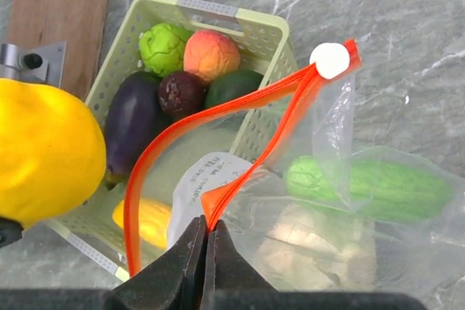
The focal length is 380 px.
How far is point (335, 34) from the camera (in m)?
0.418
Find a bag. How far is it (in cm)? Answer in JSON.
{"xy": [383, 213], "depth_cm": 33.4}
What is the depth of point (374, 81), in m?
0.390
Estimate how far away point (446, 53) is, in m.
0.366
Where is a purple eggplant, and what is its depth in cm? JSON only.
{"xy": [138, 120], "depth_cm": 43.2}
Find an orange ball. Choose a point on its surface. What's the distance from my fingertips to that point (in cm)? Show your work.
Where the fingertips would meet: at (208, 225), depth ≈ 14.9 cm
Orange ball: at (212, 59), depth ≈ 41.2 cm
Forward = object depth - fingertip depth = 41.2 - 14.9 = 26.3 cm
Right of the fingertips ≈ -0.6 cm
Down from the fingertips ≈ -14.8 cm
Total distance = sqrt(forward^2 + right^2 + down^2) = sqrt(26.3^2 + (-0.6)^2 + (-14.8)^2) = 30.2 cm
